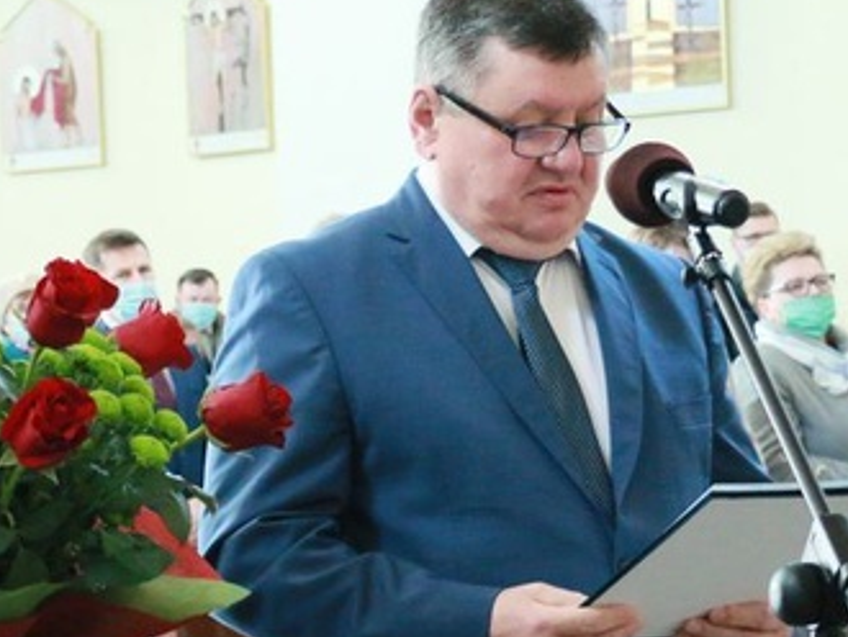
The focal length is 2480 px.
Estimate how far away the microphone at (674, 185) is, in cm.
260.4
